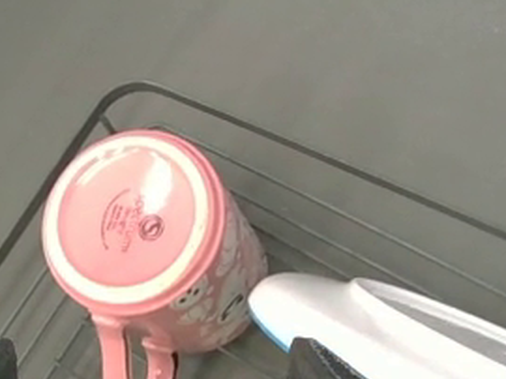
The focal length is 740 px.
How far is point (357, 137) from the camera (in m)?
0.455
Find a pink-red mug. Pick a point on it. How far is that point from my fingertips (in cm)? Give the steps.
Where the fingertips would meet: at (152, 354), depth ≈ 14.9 cm
Pink-red mug: at (147, 239), depth ≈ 32.0 cm
Forward = object depth − fingertip depth = 32.0 − 14.9 = 17.1 cm
Right of the fingertips ≈ -0.6 cm
Down from the fingertips ≈ -2.7 cm
Distance = √(forward² + right² + down²) = √(17.1² + (-0.6)² + (-2.7)²) = 17.3 cm
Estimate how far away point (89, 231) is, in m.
0.329
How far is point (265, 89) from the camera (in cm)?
48.4
